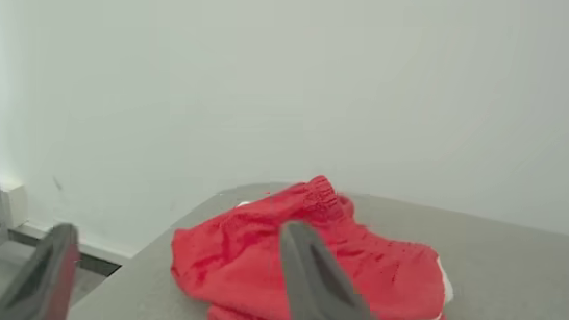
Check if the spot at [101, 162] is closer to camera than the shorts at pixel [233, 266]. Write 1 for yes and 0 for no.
0
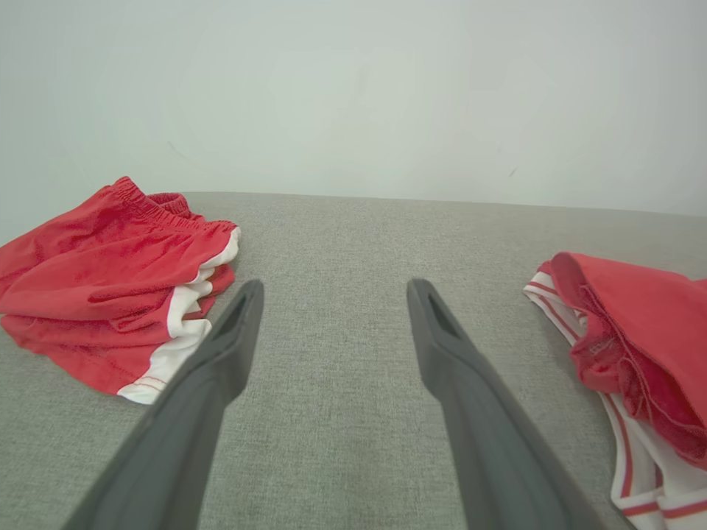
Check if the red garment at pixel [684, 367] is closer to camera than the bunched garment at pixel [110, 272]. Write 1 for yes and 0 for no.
1
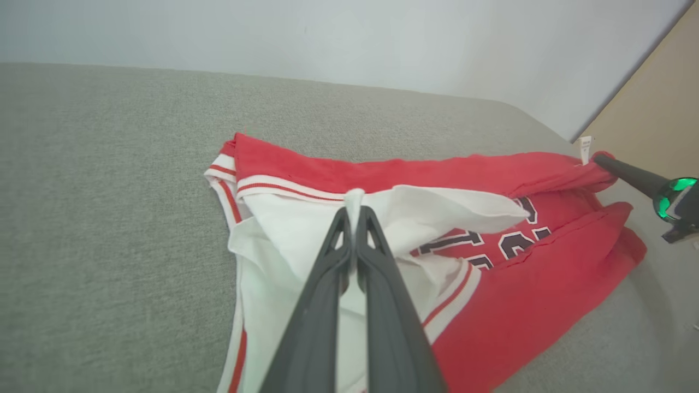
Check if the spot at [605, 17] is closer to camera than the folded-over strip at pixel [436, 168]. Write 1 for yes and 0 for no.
0
